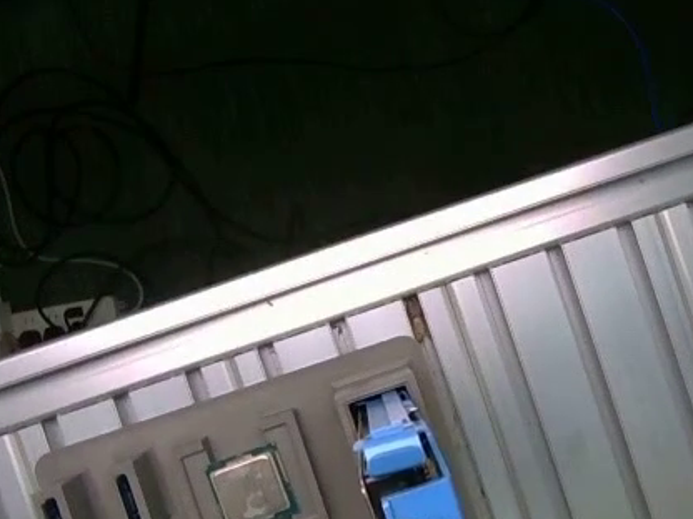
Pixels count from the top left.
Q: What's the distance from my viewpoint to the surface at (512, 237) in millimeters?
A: 344
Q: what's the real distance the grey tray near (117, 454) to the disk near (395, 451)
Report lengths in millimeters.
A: 198
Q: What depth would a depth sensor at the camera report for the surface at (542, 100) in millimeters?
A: 1183
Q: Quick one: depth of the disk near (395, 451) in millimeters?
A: 193
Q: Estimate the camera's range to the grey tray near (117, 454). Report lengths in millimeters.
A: 335
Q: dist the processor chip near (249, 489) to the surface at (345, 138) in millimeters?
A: 929
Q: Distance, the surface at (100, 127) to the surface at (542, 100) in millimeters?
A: 791
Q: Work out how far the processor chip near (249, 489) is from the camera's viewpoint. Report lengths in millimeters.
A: 321
